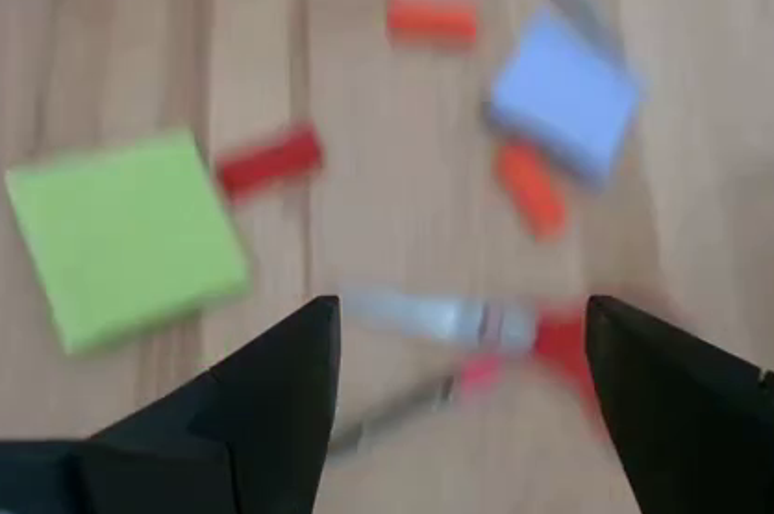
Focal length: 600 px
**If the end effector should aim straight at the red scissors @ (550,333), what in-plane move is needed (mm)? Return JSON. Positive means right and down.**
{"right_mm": 60, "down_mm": 98}

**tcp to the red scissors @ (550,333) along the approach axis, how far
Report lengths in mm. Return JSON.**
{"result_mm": 155}

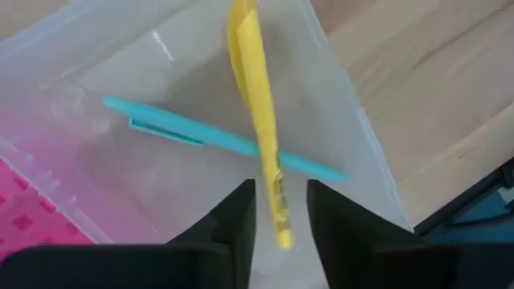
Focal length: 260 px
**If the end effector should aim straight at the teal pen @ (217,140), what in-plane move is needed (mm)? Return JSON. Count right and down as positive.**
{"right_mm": -33, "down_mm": -10}

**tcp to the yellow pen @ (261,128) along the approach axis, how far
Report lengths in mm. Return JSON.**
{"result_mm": 20}

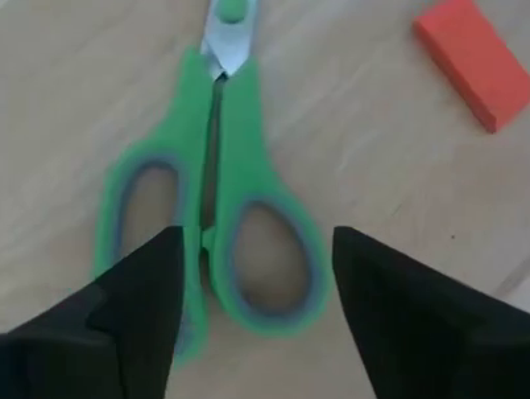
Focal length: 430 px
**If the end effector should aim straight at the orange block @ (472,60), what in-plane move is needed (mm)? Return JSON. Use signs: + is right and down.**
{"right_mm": 76, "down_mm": -42}

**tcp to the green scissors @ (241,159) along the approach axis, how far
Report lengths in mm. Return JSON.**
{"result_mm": 31}

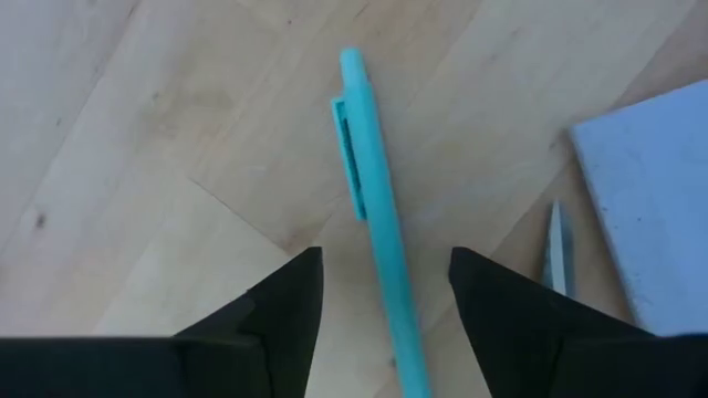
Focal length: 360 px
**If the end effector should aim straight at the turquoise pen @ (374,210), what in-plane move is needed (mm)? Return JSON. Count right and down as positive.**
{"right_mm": -5, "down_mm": -19}

